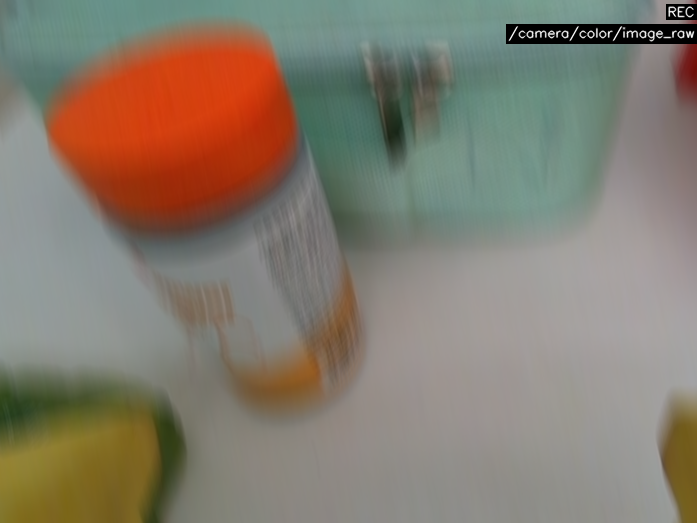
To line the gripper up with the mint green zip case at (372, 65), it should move 0.4 inches to the left and 2.1 inches up.
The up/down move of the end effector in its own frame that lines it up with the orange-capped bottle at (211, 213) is 1.2 inches up.
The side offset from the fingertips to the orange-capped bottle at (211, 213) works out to 1.7 inches to the left.
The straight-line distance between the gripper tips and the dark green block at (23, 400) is 5.3 inches.
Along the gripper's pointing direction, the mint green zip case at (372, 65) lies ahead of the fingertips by 3.9 inches.
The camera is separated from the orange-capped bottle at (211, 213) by 4.3 inches.
